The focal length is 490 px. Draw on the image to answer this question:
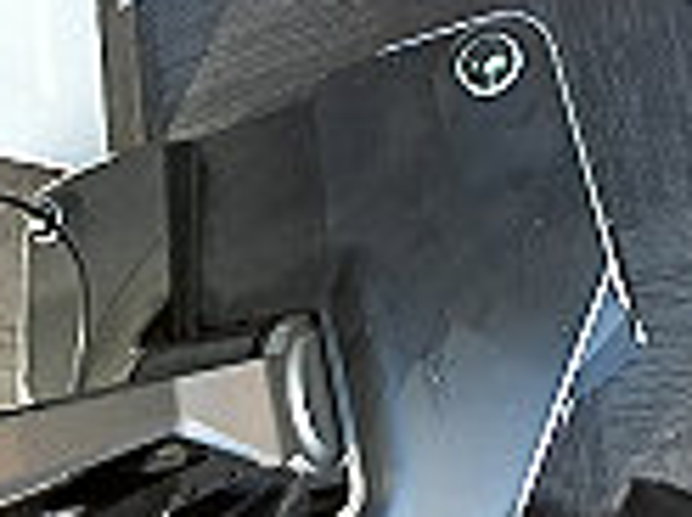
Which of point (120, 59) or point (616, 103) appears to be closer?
point (616, 103)

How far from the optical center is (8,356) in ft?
3.327

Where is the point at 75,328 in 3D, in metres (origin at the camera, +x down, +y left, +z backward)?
(0.081, 0.307, -0.581)

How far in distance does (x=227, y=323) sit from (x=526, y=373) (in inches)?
11.91

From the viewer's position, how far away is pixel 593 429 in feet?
1.987

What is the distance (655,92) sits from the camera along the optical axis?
598 millimetres

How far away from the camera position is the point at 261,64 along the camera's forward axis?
2.737ft

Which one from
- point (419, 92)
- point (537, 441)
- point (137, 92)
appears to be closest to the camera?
point (537, 441)

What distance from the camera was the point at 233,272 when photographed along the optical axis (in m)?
0.536

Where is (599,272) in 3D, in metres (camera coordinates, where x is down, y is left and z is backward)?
(0.011, -0.195, -0.364)

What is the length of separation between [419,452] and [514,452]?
0.252 feet

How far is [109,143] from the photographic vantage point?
37.63 inches

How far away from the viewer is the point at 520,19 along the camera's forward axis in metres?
0.414

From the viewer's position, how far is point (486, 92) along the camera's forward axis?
416 millimetres

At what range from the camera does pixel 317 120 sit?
1.627ft

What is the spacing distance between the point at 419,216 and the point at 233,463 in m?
0.244

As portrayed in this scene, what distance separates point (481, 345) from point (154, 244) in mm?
367

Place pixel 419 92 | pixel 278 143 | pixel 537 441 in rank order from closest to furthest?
pixel 537 441, pixel 419 92, pixel 278 143

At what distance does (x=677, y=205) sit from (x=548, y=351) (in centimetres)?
36.0

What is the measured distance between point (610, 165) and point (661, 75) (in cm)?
12.7

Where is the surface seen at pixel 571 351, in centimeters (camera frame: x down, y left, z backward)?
(7.1, -17.3, -36.4)

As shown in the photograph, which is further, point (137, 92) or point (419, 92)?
point (137, 92)

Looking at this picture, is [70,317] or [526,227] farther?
[70,317]
